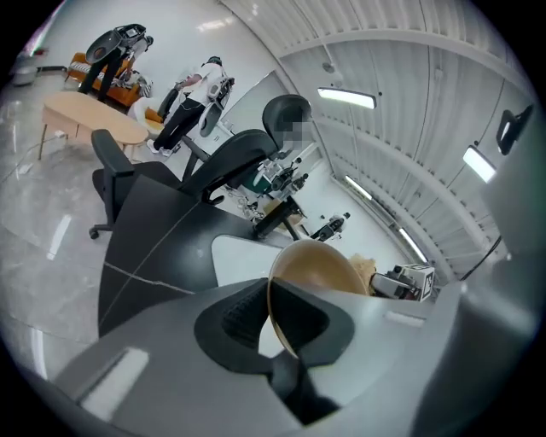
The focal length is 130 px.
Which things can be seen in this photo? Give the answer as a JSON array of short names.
["black gripper jaws", "tan rounded container", "black table", "office chair", "wooden table", "people", "ceiling lights", "tiled floor"]
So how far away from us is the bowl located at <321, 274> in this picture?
about 14.1 centimetres
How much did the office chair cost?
The photo can't show that.
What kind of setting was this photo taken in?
It was taken indoors, in a large workshop-like room with a shiny floor and a ribbed ceiling.
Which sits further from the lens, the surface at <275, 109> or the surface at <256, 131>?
the surface at <275, 109>
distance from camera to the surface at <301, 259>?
about 13.9 centimetres
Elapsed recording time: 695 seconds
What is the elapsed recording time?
695 seconds
